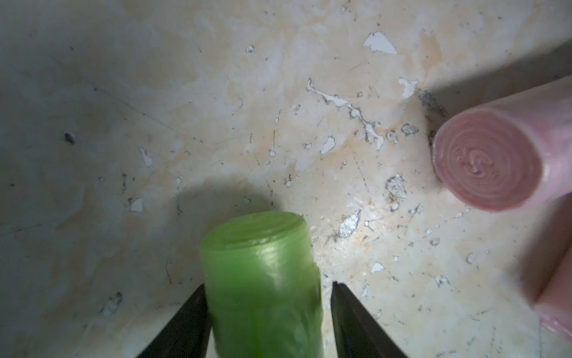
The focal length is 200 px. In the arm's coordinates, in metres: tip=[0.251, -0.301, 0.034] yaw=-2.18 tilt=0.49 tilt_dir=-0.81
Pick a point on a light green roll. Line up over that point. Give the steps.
Light green roll: at (263, 279)
Going straight down, the gripper lands at: (276, 293)
Error right in the image: about -0.007 m
Error up in the image: about 0.017 m
Image right, in the arm's axes = (cos(yaw), sin(yaw)) = (cos(-2.18), sin(-2.18)) = (-0.572, -0.820)
Image up, in the arm's axes = (-sin(yaw), cos(yaw)) = (0.820, -0.572)
Move = error right * image right + error up * image up = -0.007 * (-0.572, -0.820) + 0.017 * (0.820, -0.572) = (0.018, -0.004) m
Target = tip + move = (0.251, -0.301) + (0.018, -0.004) = (0.269, -0.305) m
Distance to move = sqrt(0.018^2 + (-0.004)^2) = 0.018 m
Lined up before moving (within 0.02 m)? 0.018 < 0.02, so yes
